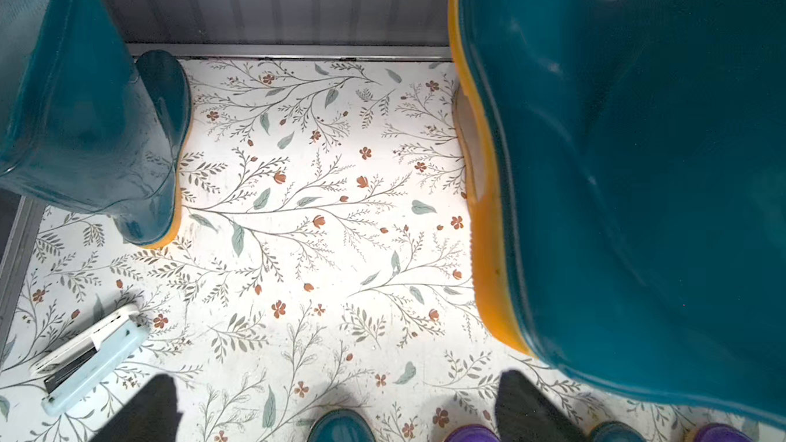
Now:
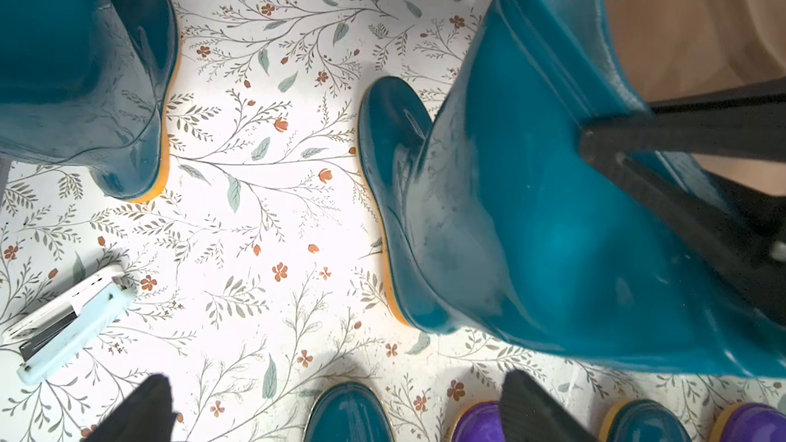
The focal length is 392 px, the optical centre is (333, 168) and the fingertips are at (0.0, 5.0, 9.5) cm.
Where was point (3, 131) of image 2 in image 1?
[61, 187]
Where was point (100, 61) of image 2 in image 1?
[132, 127]
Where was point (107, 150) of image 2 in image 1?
[132, 202]
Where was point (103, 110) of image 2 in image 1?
[132, 169]
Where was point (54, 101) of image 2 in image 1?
[98, 161]
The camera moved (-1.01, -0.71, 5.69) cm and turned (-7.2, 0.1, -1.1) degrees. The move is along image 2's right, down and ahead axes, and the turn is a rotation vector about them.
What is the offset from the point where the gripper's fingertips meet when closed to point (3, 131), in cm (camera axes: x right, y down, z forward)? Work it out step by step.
In image 1: (61, 187)
Lens distortion: small
With the camera's turn undone = (61, 187) rotated by (7.2, -0.1, 1.1) degrees = (59, 132)
Parallax in x = 59 - 3 = 56 px
Pixels from centre = 59 - 333 = -274 px
Depth = (focal length × move right - pixels from centre × move ahead) / parallax = (392 × (-1.01) - (-274) × 5.69) / 56 = (-395.92 - (-1559.06)) / 56 = 1163.14 / 56 = 20.8 cm
Right of the camera ≈ -17.6 cm
Down from the camera ≈ -1.8 cm
From the fingertips = (right, down, depth) - fingertips = (-17.6, -1.8, 20.8) - (0.0, 5.0, 9.5) = (-17.6, -6.8, 11.3) cm
Between the fingers? no
